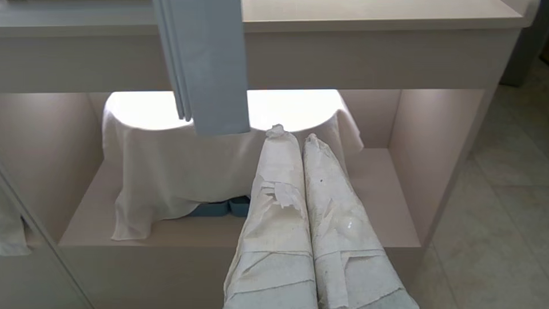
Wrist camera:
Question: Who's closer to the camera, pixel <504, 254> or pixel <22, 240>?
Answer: pixel <22, 240>

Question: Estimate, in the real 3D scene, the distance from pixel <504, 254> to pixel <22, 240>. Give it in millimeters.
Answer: around 1452 millimeters

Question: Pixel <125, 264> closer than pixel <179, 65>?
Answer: no

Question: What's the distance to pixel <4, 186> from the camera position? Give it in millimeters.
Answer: around 701 millimeters

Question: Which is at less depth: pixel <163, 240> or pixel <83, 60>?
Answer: pixel <83, 60>

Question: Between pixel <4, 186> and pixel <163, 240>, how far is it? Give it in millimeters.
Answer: around 329 millimeters

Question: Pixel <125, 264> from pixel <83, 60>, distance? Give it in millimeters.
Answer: around 521 millimeters

